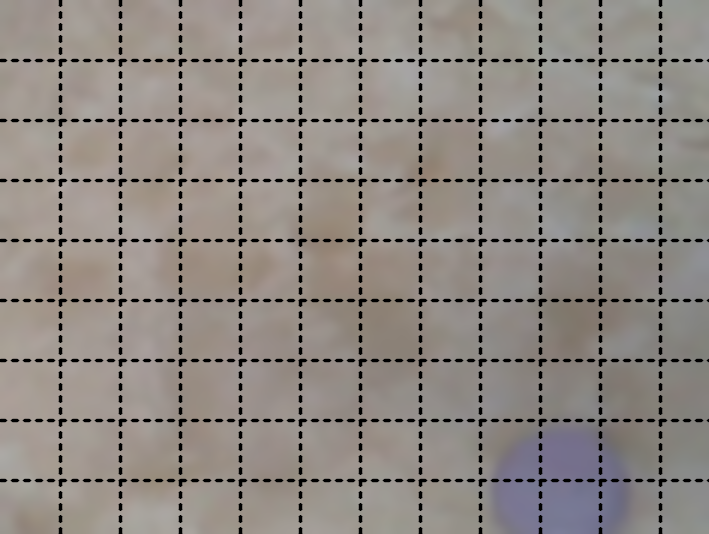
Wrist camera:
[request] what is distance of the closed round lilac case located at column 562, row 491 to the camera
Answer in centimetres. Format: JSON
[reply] {"estimate_cm": 41.9}
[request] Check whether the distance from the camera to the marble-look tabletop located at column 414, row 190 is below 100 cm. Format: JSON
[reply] {"estimate": true}
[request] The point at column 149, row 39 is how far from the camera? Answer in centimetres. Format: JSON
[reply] {"estimate_cm": 67.1}
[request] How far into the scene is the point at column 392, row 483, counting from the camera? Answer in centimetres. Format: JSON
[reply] {"estimate_cm": 46.0}
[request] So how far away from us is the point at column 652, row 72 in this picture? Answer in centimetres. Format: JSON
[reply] {"estimate_cm": 54.5}
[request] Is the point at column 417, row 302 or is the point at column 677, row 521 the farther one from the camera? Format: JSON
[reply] {"estimate": "point at column 417, row 302"}
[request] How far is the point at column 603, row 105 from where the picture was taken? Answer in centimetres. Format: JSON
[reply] {"estimate_cm": 54.2}
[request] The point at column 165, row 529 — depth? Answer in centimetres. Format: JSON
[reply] {"estimate_cm": 47.5}
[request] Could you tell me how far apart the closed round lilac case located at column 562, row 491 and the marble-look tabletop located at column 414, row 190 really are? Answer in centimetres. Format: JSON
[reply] {"estimate_cm": 18.2}
